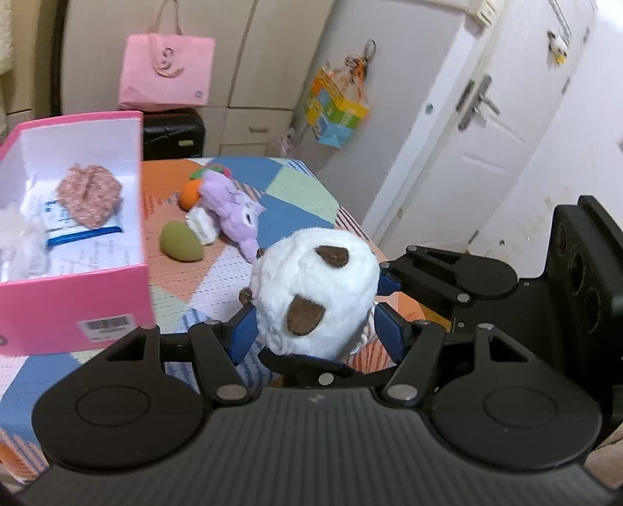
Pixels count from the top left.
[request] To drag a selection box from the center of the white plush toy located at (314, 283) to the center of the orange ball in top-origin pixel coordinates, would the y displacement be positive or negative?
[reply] negative
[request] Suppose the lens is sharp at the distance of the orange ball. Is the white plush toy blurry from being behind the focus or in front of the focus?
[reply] in front of the focus
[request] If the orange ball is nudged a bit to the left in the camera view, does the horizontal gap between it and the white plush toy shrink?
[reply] no
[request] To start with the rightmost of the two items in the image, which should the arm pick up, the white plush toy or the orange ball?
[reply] the white plush toy
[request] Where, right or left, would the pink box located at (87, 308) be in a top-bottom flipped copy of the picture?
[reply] left
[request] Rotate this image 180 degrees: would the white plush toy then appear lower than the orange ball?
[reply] no
